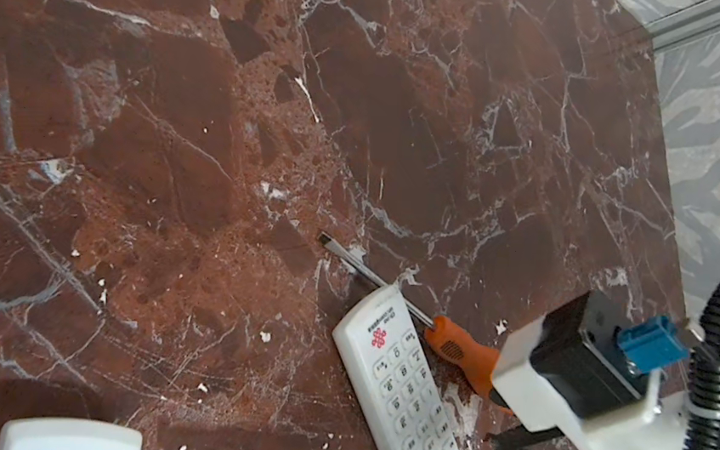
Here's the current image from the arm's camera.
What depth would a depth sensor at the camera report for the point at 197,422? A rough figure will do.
Estimated at 249 mm.
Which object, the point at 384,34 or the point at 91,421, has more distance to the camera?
The point at 384,34 is the more distant one.
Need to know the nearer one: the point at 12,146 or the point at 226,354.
The closer one is the point at 12,146.
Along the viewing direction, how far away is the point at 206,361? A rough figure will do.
Maybe 258 mm.
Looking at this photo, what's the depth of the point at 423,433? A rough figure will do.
It's roughly 325 mm from the lens.
